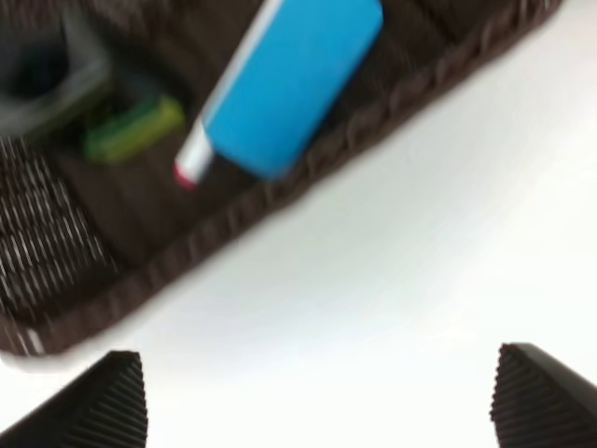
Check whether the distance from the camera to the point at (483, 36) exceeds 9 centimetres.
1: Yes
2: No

1

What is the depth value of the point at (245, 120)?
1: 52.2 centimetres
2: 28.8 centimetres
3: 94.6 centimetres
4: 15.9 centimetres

2

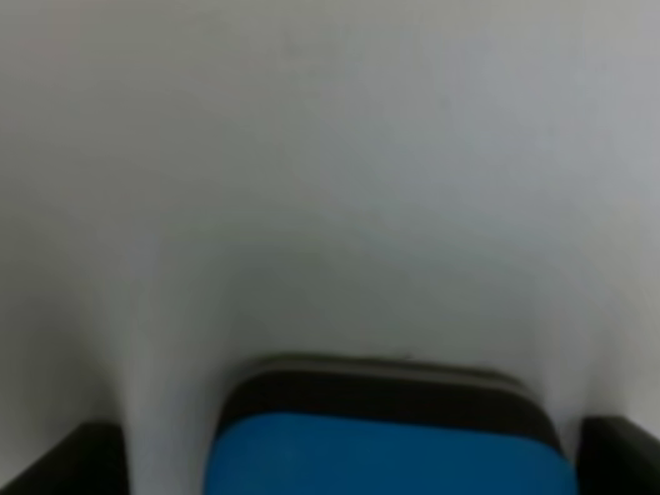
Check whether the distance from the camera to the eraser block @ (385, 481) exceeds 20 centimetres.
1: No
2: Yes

1

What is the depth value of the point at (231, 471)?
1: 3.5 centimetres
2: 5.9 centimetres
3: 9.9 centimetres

3

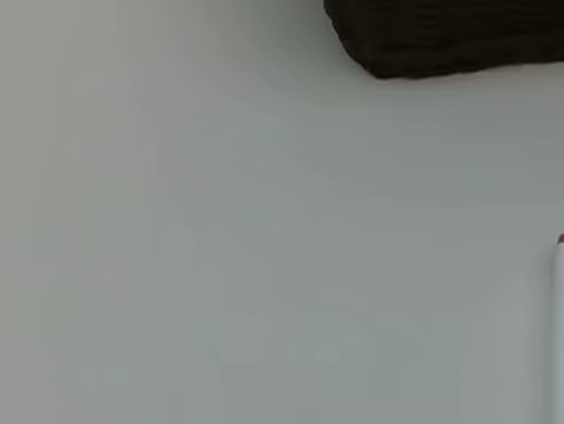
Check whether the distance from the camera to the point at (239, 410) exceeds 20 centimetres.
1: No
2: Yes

2

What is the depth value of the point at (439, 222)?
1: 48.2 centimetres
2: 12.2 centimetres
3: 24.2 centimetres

1

